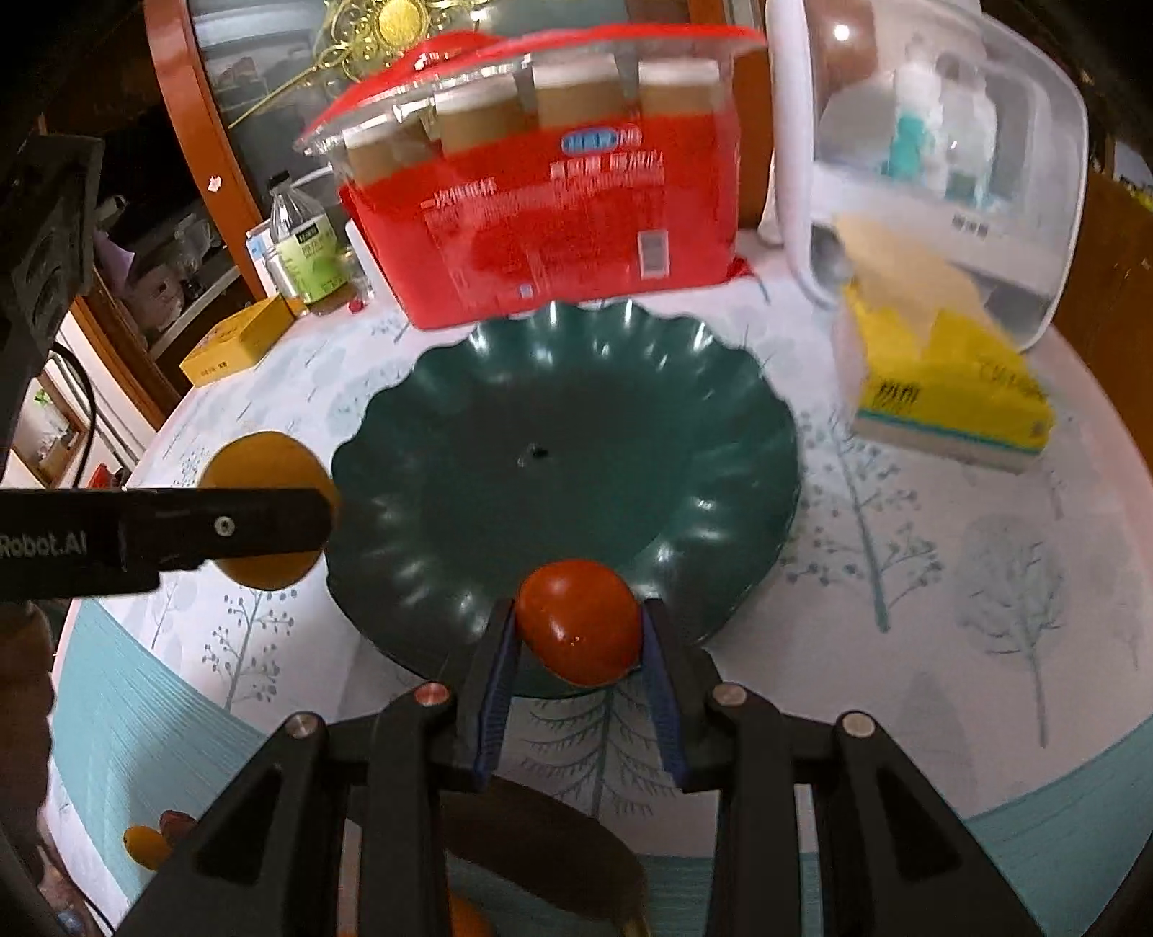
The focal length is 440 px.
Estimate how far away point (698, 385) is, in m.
0.229
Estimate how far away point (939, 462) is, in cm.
18.3
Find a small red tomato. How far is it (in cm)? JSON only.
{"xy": [578, 622], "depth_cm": 10.3}
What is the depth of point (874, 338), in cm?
17.7
